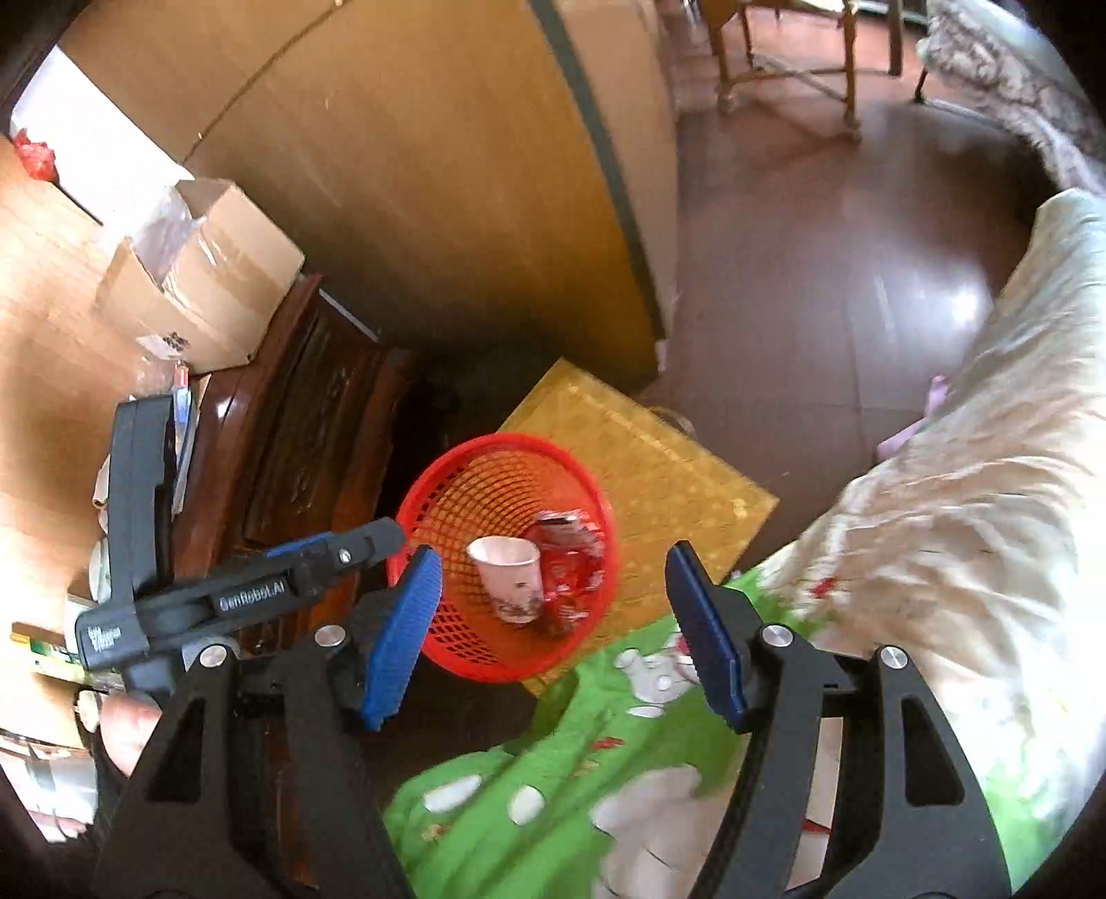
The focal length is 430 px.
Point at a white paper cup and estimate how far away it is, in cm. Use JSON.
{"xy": [507, 574], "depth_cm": 40.6}
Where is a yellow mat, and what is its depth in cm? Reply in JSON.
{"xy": [665, 476], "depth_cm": 48.9}
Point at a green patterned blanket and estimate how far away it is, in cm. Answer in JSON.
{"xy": [589, 796], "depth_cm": 20.9}
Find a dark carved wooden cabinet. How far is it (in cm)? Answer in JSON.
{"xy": [311, 415], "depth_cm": 51.1}
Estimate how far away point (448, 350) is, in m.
0.78
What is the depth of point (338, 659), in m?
0.07
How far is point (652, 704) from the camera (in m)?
0.36
